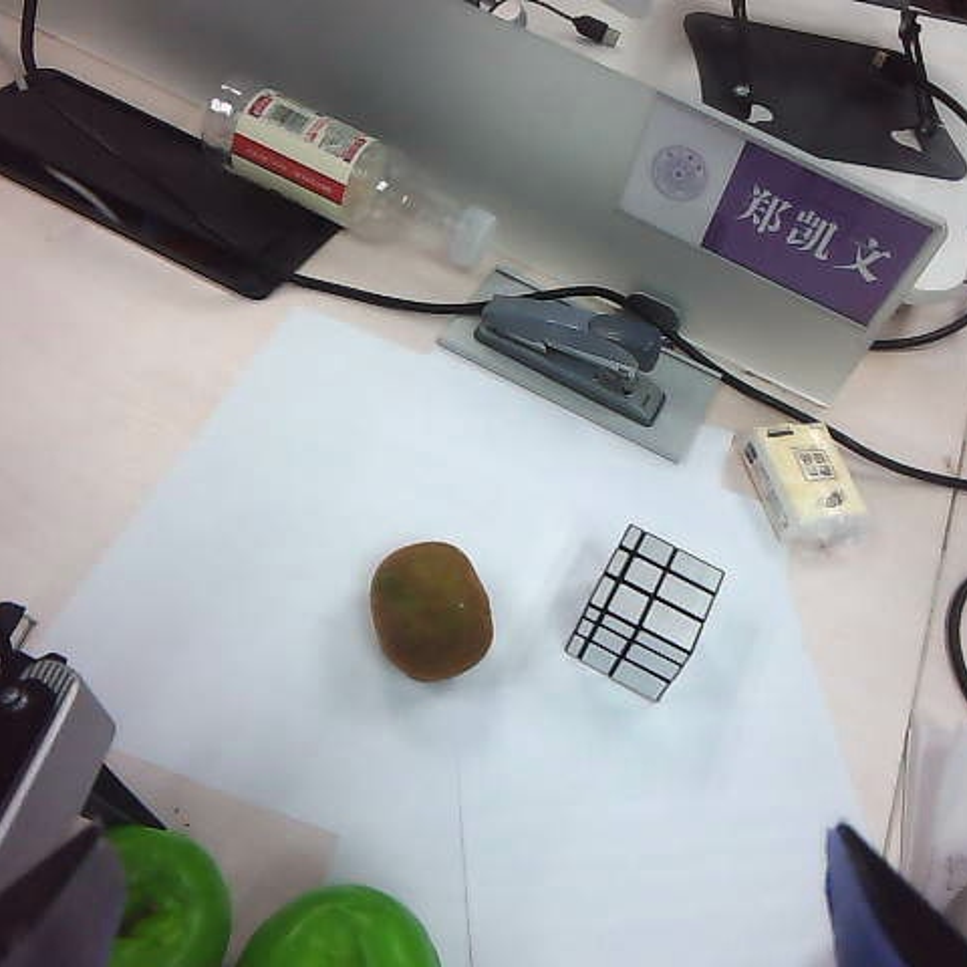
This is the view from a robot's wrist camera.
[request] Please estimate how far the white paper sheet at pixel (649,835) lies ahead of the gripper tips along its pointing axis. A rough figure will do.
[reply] 236 millimetres
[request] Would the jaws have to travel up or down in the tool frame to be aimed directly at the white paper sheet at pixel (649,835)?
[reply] down
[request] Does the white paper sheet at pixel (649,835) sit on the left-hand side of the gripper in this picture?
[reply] no
